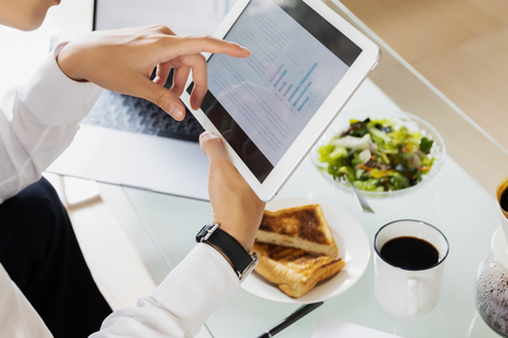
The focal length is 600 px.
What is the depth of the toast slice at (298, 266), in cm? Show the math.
Edge pixels: (252, 248), (343, 268)
Actual size ≈ 14.2 cm
Size in the image = √((343 − 252)² + (268 − 248)²) = 93 px
Distance = focal length × actual size ÷ size in the image = 600 × 14.2 ÷ 93 = 91.6 cm
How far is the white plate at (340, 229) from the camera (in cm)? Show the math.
Edge pixels: (246, 277), (360, 277)
Actual size ≈ 18.3 cm
Size in the image = 360 − 246 = 114 px
Distance = focal length × actual size ÷ size in the image = 600 × 18.3 ÷ 114 = 96.3 cm
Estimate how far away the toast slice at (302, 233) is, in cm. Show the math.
Edge pixels: (257, 232), (338, 249)
Actual size ≈ 13.7 cm
Size in the image = √((338 − 257)² + (249 − 232)²) = 83 px
Distance = focal length × actual size ÷ size in the image = 600 × 13.7 ÷ 83 = 99.0 cm
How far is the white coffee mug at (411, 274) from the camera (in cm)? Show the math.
Edge pixels: (411, 219), (411, 316)
Actual size ≈ 13.7 cm
Size in the image = 316 − 219 = 97 px
Distance = focal length × actual size ÷ size in the image = 600 × 13.7 ÷ 97 = 84.7 cm
